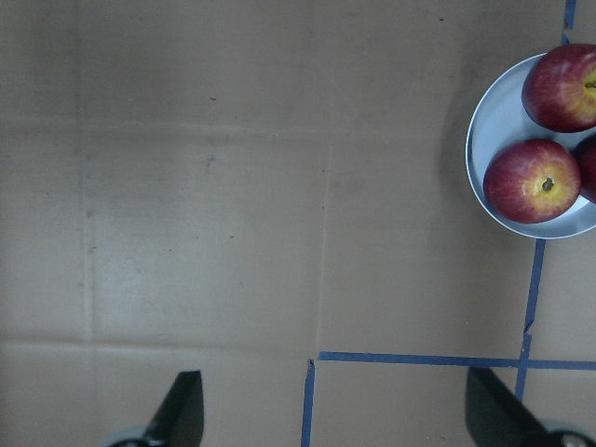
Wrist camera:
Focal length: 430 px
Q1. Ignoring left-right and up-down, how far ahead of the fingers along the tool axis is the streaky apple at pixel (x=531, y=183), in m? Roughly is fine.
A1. roughly 0.23 meters

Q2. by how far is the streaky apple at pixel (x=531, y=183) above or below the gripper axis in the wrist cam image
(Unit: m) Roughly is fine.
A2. up by 0.07 meters

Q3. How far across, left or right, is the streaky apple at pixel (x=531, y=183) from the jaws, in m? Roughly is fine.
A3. right by 0.19 meters

